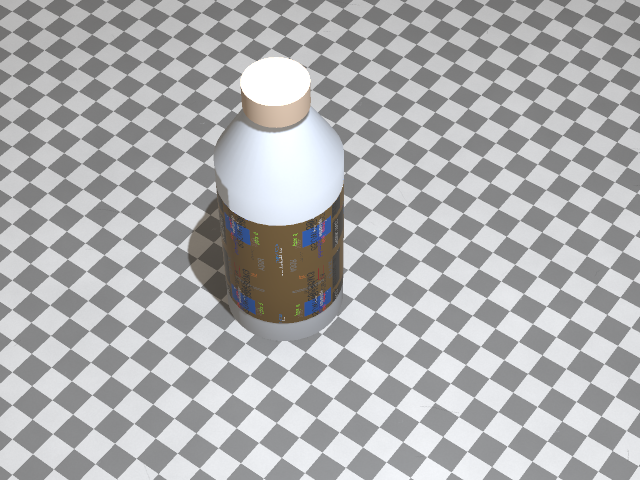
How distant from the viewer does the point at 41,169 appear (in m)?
0.753

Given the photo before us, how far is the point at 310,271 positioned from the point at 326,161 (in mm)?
63

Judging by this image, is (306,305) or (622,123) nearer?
(306,305)

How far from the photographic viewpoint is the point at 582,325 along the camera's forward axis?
683mm

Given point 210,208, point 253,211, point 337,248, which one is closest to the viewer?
point 253,211

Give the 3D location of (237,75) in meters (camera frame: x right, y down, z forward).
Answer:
(-0.049, -0.097, 0.799)

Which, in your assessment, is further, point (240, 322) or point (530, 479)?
point (240, 322)

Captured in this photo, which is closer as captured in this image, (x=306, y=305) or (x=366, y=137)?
(x=306, y=305)

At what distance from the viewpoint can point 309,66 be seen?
2.636 ft

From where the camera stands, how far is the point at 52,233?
0.724m

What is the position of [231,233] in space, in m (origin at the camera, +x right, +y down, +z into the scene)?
(-0.041, -0.003, 0.629)

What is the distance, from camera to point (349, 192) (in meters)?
0.740

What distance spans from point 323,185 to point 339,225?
40 mm

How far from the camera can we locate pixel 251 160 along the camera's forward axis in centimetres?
59.3

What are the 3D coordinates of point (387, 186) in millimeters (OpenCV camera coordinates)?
(37, -29, 743)

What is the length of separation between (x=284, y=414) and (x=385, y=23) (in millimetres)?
284

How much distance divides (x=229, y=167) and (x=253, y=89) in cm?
4.2

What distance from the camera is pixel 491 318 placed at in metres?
0.686

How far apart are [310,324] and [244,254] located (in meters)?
0.061

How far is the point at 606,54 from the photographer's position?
80.8 centimetres

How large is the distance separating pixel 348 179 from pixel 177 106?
11.3 cm

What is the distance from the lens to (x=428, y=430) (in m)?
0.645

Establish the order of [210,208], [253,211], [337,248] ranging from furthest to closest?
1. [210,208]
2. [337,248]
3. [253,211]
